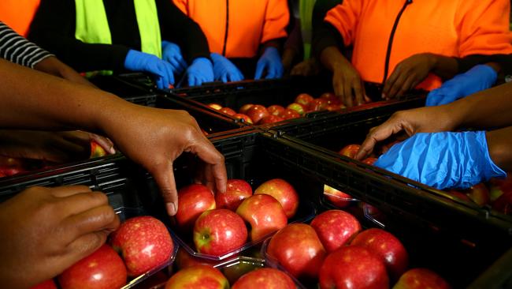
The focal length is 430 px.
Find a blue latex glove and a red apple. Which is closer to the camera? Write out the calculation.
Blue latex glove: at (443, 159), depth ~ 63.5 cm
Red apple: at (142, 244), depth ~ 50.8 cm
Compare the depths: 50.8 < 63.5
Closer to the camera: red apple
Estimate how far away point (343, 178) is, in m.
0.550
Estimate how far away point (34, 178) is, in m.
0.522
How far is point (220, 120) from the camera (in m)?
0.779
